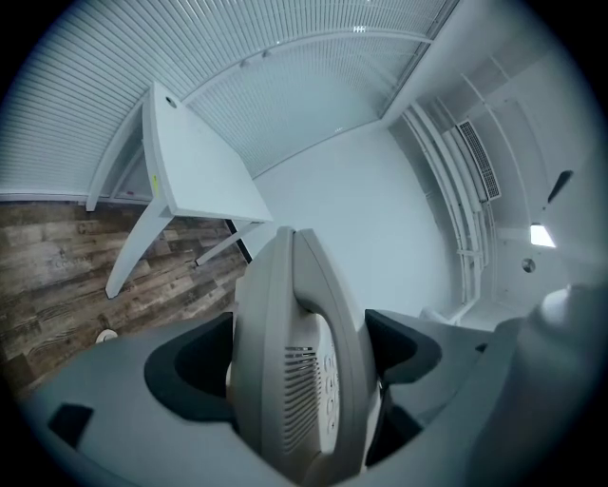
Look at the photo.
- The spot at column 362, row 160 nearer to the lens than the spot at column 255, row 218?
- no
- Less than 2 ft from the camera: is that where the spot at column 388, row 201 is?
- no
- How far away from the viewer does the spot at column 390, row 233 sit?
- 5.3 ft
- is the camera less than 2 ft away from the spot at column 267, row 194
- no
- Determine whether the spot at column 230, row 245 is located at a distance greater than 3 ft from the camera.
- yes
